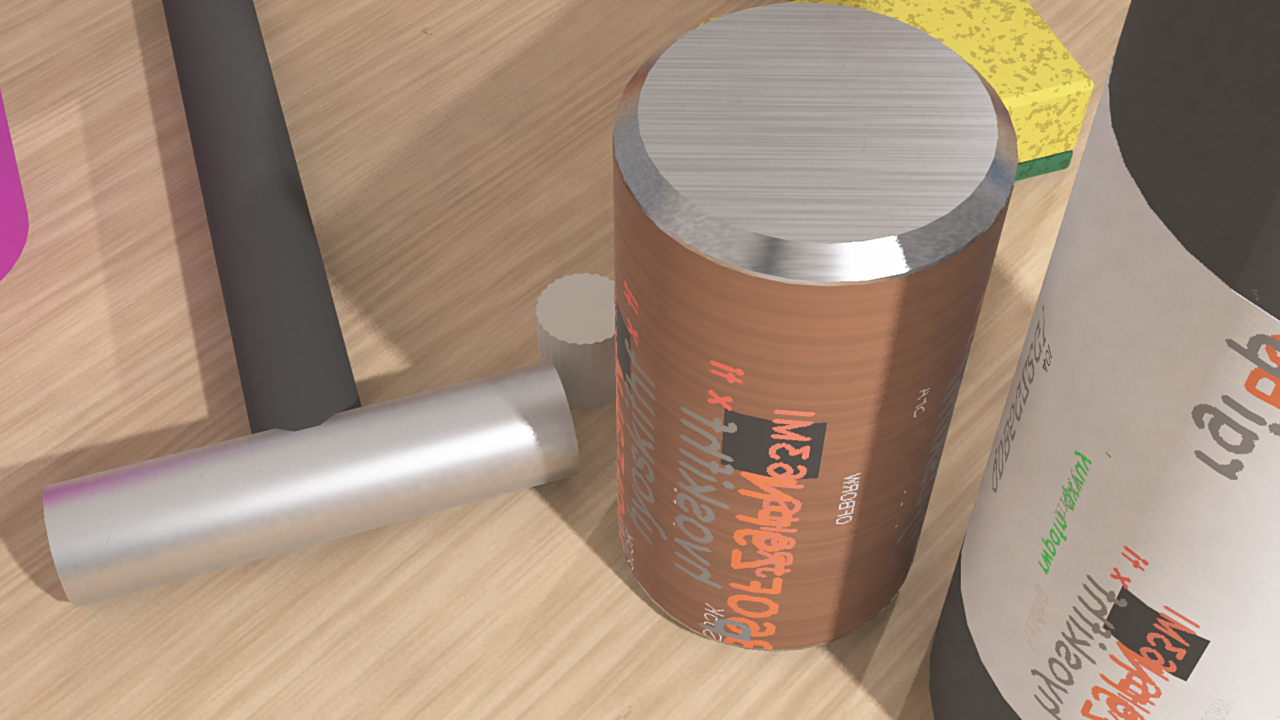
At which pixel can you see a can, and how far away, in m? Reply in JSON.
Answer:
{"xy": [795, 310], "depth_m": 0.233}

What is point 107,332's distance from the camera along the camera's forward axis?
0.375 meters

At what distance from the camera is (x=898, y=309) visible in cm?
23.5

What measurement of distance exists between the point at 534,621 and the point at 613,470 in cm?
4.3

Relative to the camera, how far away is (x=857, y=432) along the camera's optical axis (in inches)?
10.17

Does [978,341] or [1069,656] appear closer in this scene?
[1069,656]

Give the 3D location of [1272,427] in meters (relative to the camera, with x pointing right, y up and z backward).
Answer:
(0.077, -0.008, -0.184)

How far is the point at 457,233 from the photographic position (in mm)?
397

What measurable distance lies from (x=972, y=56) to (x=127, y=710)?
0.848 feet

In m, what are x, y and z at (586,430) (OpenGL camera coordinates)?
(-0.013, -0.017, -0.356)

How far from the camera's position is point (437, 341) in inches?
14.71

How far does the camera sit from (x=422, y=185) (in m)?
0.408

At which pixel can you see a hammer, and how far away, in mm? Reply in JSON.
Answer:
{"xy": [288, 376], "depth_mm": 334}

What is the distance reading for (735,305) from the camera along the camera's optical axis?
23.6 cm

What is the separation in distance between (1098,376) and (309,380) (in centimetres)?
18.5

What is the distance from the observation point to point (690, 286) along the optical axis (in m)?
0.239

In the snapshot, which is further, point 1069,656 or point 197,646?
point 197,646

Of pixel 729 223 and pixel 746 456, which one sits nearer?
pixel 729 223

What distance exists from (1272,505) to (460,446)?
177 mm
